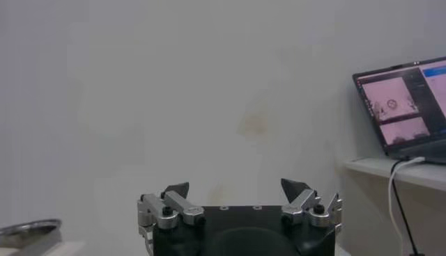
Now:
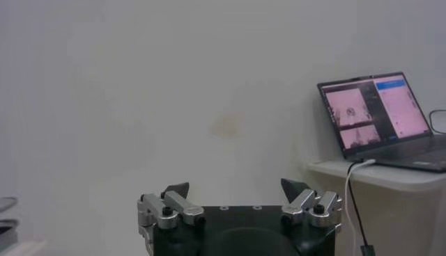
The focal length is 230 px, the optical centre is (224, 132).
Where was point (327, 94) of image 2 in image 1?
[364, 86]
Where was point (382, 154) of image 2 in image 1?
[431, 150]
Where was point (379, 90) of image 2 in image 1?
[426, 78]
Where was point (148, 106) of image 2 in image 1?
[175, 108]
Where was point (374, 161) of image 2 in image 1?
[423, 158]
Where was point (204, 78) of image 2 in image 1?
[230, 76]
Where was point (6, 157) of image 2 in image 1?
[51, 161]
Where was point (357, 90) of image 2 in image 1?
[400, 78]
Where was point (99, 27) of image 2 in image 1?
[126, 33]
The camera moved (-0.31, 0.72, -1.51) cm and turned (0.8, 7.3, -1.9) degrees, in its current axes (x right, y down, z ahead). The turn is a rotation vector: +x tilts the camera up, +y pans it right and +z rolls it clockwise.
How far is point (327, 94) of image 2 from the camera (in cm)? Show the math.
Match in image 1: (364, 86)
Lens distortion: small
With the camera's turn undone = (364, 86) rotated by (-0.8, -7.3, 1.9) degrees = (328, 96)
Shift in y = 96 - 94 = 2 px, too small to triangulate
Estimated depth ~ 72.6 cm
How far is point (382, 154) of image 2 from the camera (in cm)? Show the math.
Match in image 1: (431, 150)
Lens distortion: small
With the camera's turn undone = (431, 150) rotated by (-0.8, -7.3, 1.9) degrees = (383, 157)
Shift in y = 157 - 154 = 3 px, too small to triangulate
Estimated depth ~ 60.8 cm
